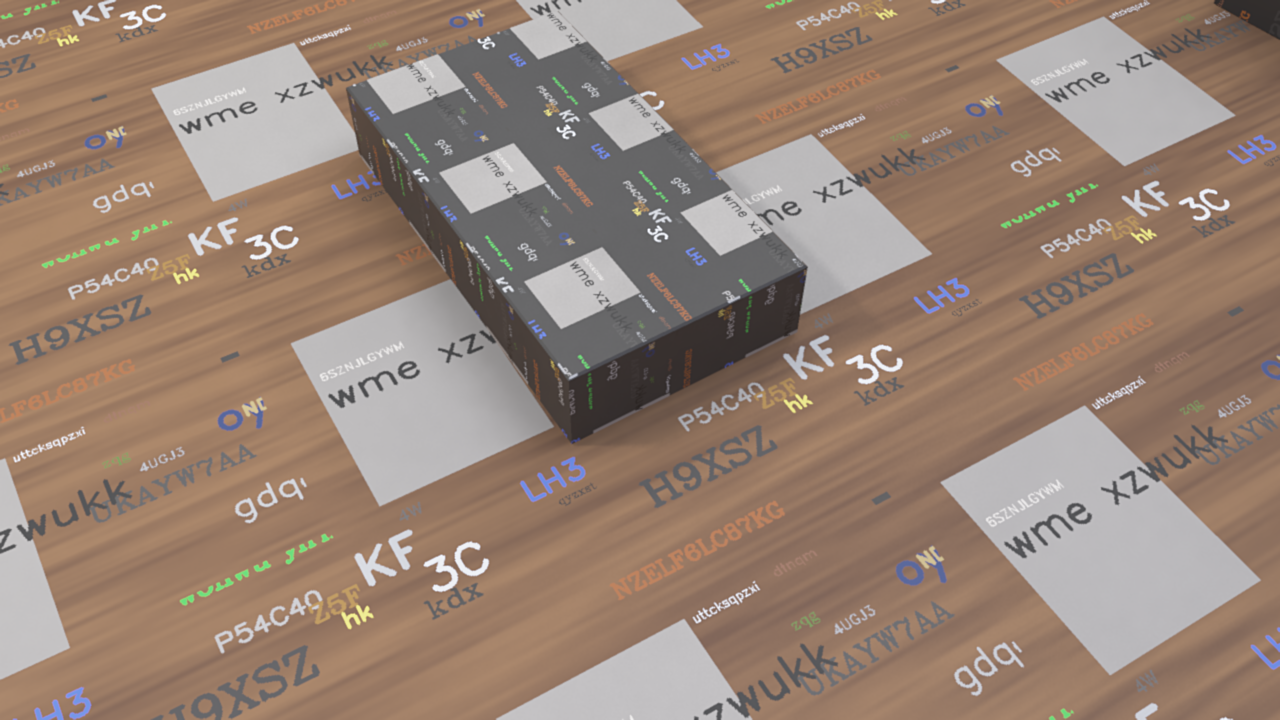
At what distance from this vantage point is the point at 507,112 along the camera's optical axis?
492 millimetres

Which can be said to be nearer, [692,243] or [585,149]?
[692,243]

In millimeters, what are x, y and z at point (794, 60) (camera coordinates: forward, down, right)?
(572, -132, 68)

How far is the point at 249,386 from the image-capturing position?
45.2 cm

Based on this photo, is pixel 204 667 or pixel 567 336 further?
pixel 567 336

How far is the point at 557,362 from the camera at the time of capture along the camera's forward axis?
16.33 inches

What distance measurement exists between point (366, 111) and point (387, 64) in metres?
0.083

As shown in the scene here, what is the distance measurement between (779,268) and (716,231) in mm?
27

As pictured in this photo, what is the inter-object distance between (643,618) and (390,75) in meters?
0.240

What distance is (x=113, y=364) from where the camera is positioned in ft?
1.502

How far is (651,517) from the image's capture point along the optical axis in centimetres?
42.0

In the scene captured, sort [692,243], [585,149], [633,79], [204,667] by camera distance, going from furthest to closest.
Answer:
[633,79] → [585,149] → [692,243] → [204,667]

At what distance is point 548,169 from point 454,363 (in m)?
0.079

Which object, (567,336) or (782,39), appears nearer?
(567,336)

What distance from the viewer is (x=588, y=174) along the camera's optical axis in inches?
18.53

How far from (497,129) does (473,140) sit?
0.011 meters

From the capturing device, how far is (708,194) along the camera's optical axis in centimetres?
46.5

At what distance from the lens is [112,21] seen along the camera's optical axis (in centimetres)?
58.3

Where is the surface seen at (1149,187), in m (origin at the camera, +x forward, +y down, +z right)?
(0.523, -0.070, 0.206)

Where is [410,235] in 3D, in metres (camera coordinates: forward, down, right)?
(0.500, -0.048, -0.089)

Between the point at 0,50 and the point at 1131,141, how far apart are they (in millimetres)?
489

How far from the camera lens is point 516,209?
45.9 centimetres

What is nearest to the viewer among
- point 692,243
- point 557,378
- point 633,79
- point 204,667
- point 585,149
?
point 204,667
